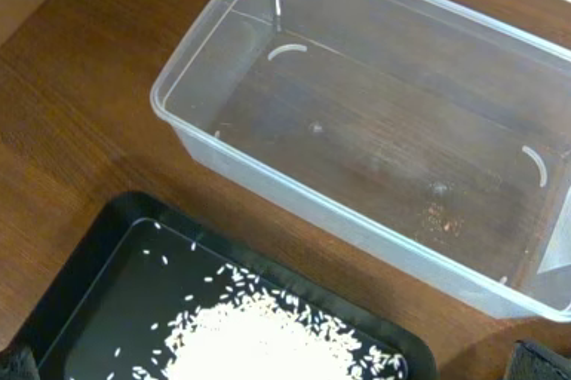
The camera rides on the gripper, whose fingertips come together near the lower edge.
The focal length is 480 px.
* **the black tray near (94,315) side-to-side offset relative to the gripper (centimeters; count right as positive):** -14
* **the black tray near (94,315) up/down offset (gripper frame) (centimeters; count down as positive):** 18
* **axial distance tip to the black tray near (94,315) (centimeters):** 23
